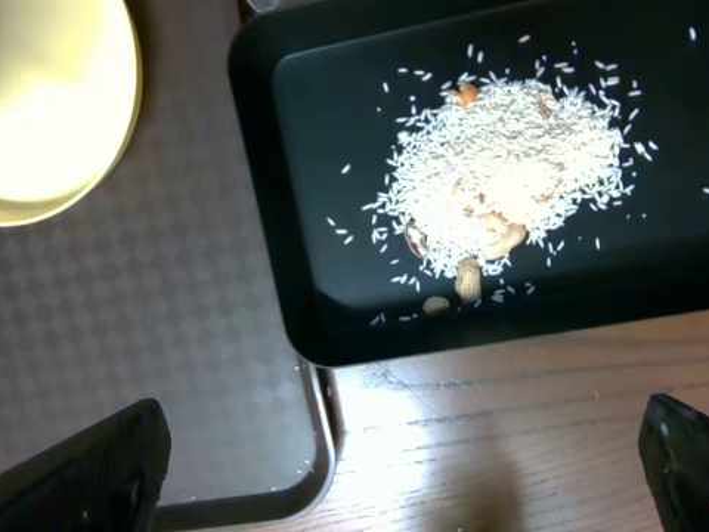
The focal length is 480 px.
Tell me how far it is between the surface at [319, 123] and the surface at [117, 201].
Answer:
14 centimetres.
What depth does the camera see the surface at [319, 123] at?
Answer:
28 centimetres.
I need to know which of the surface at [402, 189] and the surface at [39, 371] is farther from the camera.
Answer:
The surface at [39, 371].
For the surface at [117, 201] and the surface at [635, 198], how much farther from the camera is the first?
Answer:
5 centimetres.
Say the depth of the surface at [631, 395].
Answer:
28 centimetres.
please estimate depth for the surface at [207, 321]
Answer:
31 centimetres.
Based on this photo, what's the distance between the surface at [635, 198] and the surface at [207, 321]?
Answer:
27 centimetres.
